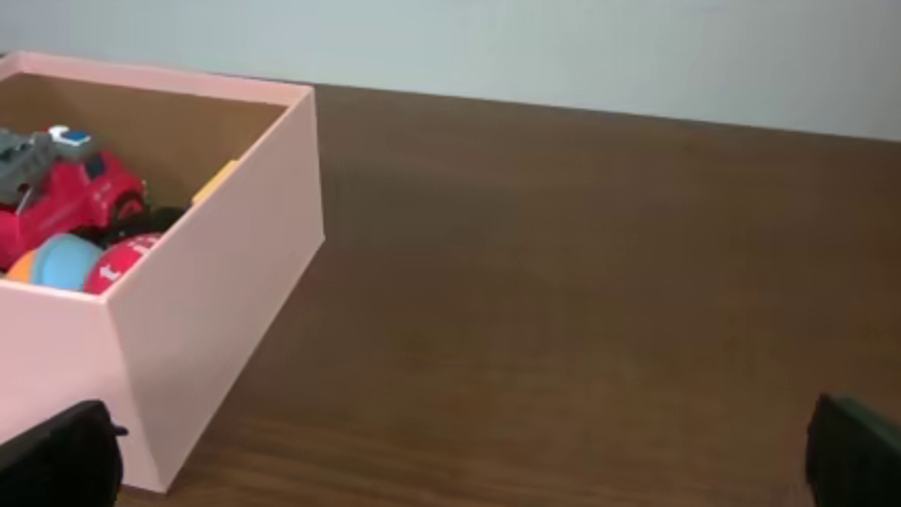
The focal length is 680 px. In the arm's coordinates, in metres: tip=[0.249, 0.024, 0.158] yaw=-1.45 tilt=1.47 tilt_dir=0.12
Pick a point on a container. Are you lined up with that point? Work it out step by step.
Container: at (209, 309)
Spot straight below the gripper: below the picture
Offset right in the picture ≈ -0.097 m
Offset up in the picture ≈ 0.159 m
Picture right, in the arm's axes = (cos(yaw), sin(yaw)) = (cos(-1.45), sin(-1.45)) = (0.121, -0.993)
Picture up, in the arm's axes = (-sin(yaw), cos(yaw)) = (0.993, 0.121)
Move = offset right · picture right + offset up · picture up = -0.097 · (0.121, -0.993) + 0.159 · (0.993, 0.121) = (0.146, 0.116) m
Target = tip + move = (0.249, 0.024) + (0.146, 0.116) = (0.395, 0.140) m
Distance to move = √(0.146² + 0.116²) = 0.186 m
Lined up (within 0.02 m)? 0.186 ≥ 0.02, so no
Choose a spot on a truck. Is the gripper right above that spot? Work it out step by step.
Truck: at (34, 184)
Spot straight below the gripper: below the picture
Offset right in the picture ≈ -0.207 m
Offset up in the picture ≈ 0.231 m
Picture right, in the arm's axes = (cos(yaw), sin(yaw)) = (cos(-1.45), sin(-1.45)) = (0.121, -0.993)
Picture up, in the arm's axes = (-sin(yaw), cos(yaw)) = (0.993, 0.121)
Move = offset right · picture right + offset up · picture up = -0.207 · (0.121, -0.993) + 0.231 · (0.993, 0.121) = (0.204, 0.234) m
Target = tip + move = (0.249, 0.024) + (0.204, 0.234) = (0.453, 0.258) m
Distance to move = √(0.204² + 0.234²) = 0.310 m
Lined up (within 0.02 m)? 0.310 ≥ 0.02, so no
